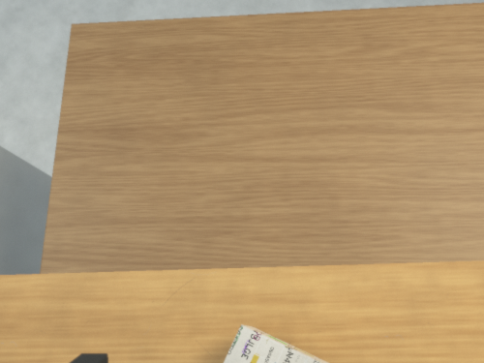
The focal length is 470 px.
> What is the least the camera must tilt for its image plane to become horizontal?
21°.
